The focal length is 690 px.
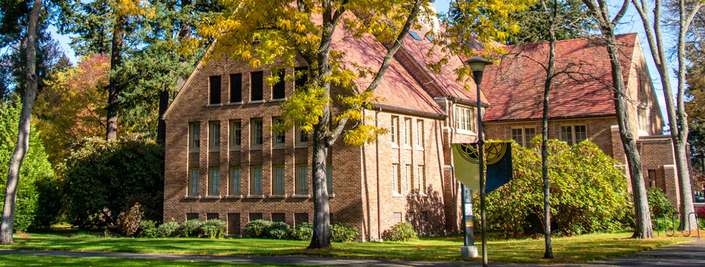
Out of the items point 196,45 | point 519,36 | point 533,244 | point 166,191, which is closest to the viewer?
point 196,45

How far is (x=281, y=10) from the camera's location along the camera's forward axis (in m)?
20.0

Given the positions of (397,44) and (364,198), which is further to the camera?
(364,198)

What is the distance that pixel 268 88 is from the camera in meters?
31.6

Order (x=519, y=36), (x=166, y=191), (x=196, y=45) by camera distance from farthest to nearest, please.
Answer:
(x=519, y=36) > (x=166, y=191) > (x=196, y=45)

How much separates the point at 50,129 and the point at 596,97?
36.4 meters

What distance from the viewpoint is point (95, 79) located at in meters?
53.5

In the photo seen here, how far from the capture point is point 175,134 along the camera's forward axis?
3340 centimetres

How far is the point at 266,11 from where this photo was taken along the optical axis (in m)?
19.8

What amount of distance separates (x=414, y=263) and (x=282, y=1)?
8283mm

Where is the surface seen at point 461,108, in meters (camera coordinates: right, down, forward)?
(5.56, -1.35, 36.08)

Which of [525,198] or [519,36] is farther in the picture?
[519,36]

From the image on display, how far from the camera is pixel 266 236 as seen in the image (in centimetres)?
3001

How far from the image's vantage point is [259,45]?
2024 centimetres

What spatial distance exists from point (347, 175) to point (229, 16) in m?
10.8

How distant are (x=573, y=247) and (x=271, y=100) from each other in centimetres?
1519

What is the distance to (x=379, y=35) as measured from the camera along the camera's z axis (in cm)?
2139

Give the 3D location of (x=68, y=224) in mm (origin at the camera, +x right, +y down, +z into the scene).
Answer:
(-17508, 5585, 41726)

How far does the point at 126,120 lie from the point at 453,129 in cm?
1789

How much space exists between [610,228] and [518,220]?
16.1ft

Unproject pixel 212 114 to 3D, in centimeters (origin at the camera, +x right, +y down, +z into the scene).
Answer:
(-677, -92, 3269)

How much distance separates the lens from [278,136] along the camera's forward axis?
103ft

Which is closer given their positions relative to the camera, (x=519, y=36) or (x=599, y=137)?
(x=599, y=137)
